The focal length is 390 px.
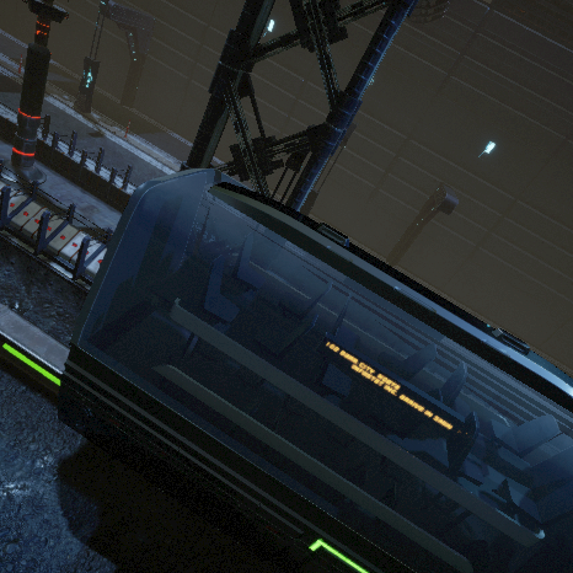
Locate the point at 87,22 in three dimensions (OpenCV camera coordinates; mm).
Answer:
(-11358, -15060, 21485)

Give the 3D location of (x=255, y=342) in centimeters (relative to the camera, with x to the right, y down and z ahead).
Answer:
(-46, 78, 559)

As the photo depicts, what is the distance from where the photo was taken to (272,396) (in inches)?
314

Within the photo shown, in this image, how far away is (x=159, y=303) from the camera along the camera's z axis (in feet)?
28.2

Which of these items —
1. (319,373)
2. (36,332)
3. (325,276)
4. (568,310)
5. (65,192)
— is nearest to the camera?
(319,373)

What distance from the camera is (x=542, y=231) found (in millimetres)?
19508

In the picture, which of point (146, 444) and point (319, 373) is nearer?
point (319, 373)

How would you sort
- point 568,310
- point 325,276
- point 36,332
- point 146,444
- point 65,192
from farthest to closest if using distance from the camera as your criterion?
1. point 568,310
2. point 325,276
3. point 65,192
4. point 36,332
5. point 146,444

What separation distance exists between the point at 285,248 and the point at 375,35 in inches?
415

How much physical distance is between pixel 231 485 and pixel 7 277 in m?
7.83

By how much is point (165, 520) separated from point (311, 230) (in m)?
6.28

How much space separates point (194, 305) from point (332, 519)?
3.63 metres

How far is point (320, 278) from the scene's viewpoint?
1638 cm

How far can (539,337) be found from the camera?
2182 centimetres

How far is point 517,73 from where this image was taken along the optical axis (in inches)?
679

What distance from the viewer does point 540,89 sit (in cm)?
1727

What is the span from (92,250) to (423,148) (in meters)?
16.2

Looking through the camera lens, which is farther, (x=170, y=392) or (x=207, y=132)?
(x=207, y=132)

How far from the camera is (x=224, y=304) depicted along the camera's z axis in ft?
19.2

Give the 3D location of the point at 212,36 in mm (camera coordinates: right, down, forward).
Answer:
(-3941, -13159, 20007)

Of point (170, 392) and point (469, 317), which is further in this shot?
point (170, 392)

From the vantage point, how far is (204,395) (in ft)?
19.0

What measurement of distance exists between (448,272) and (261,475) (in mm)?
18718
